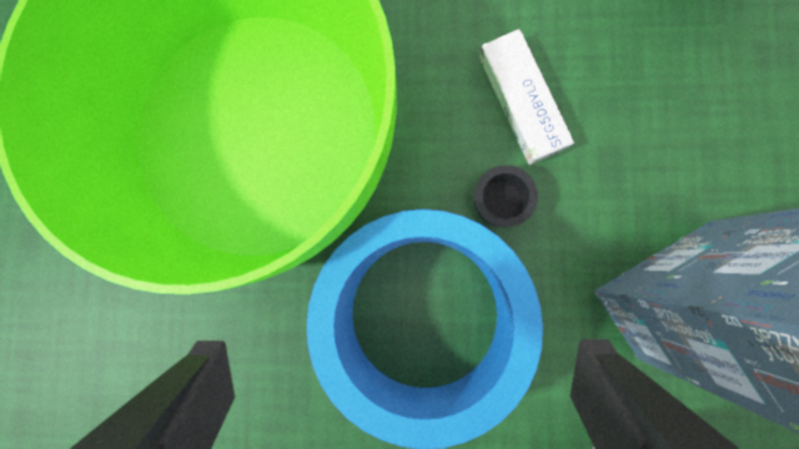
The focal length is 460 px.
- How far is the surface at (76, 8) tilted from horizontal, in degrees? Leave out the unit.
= 86
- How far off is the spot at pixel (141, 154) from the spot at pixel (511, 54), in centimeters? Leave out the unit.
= 20.7
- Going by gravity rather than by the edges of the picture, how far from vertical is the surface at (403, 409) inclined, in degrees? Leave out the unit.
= 0
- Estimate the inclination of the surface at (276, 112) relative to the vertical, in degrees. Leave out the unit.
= 90
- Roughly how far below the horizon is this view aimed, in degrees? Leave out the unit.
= 84
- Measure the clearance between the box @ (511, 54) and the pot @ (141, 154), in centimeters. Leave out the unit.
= 5.4
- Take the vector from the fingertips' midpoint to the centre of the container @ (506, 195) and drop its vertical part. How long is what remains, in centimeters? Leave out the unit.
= 7.4
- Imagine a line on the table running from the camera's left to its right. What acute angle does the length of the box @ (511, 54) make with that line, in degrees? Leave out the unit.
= 67
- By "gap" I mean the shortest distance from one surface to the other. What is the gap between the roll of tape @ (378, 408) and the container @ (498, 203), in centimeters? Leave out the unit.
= 0.7
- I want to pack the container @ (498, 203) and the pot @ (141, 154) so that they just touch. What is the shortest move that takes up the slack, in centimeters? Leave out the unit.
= 4.7
